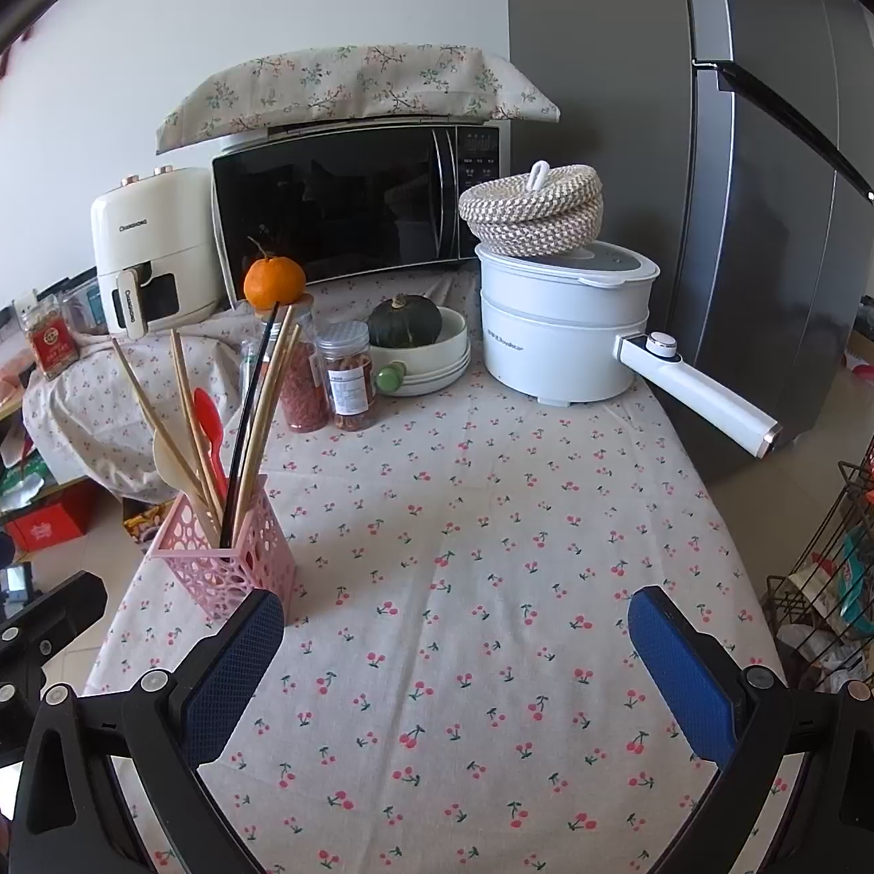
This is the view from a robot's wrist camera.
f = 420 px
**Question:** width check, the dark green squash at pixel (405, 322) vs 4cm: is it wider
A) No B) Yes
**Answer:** B)

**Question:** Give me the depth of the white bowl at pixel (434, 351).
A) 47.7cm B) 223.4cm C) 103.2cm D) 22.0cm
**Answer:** A)

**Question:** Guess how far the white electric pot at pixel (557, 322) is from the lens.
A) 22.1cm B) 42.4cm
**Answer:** B)

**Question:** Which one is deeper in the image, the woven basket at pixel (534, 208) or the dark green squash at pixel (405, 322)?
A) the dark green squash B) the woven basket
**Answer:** A)

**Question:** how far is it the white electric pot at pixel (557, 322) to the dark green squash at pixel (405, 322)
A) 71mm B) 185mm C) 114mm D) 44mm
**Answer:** B)

